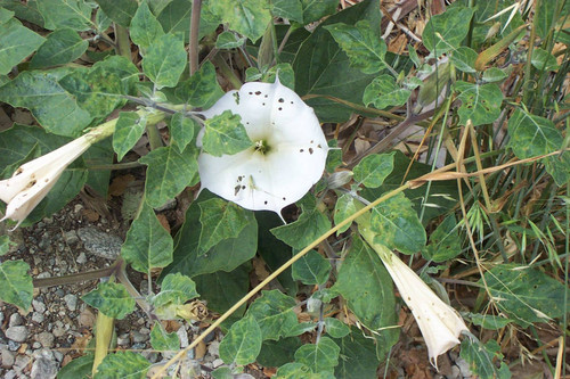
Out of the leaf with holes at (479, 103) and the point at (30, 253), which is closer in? That would be the leaf with holes at (479, 103).
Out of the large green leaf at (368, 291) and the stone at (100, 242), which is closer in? That would be the large green leaf.
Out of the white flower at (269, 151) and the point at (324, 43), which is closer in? That would be the white flower at (269, 151).
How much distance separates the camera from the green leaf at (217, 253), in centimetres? Estimated at 114.8 cm.
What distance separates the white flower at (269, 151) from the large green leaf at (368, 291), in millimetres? 191 mm
